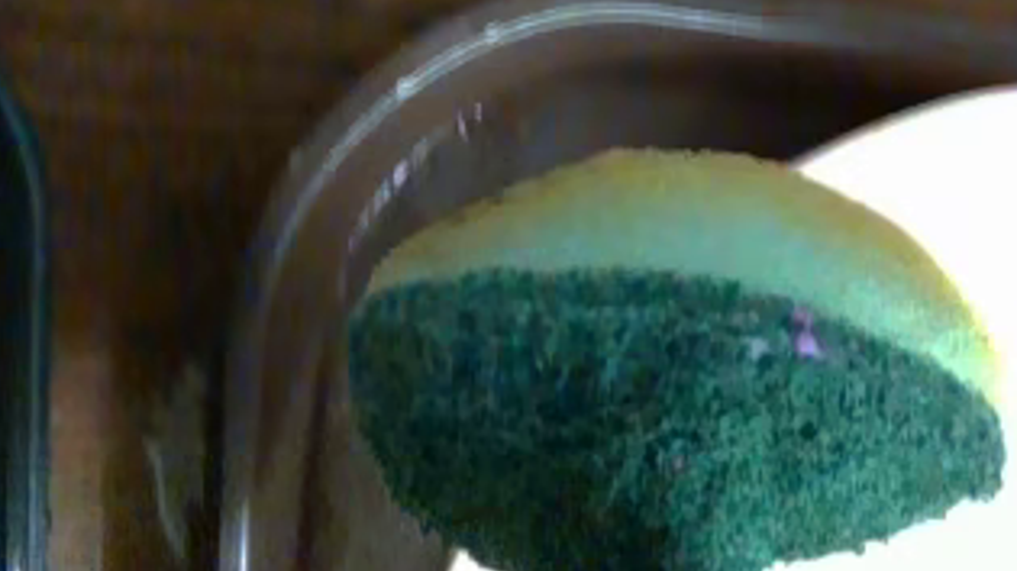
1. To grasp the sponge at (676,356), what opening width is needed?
4.4 cm
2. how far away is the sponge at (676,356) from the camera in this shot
7.7 cm
